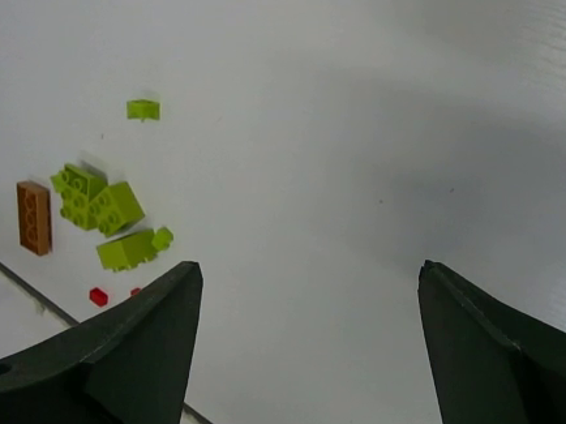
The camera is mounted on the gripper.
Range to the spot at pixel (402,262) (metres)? The depth is 0.287 metres.
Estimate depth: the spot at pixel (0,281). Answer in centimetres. Depth: 55.6 centimetres.
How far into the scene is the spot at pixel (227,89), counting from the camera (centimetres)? Depth: 32.8 centimetres.
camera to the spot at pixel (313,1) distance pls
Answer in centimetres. Maybe 27.8 centimetres.
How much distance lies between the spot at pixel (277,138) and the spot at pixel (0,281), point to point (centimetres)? Roughly 39.6 centimetres.
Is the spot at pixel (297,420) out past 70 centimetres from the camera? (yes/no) No.
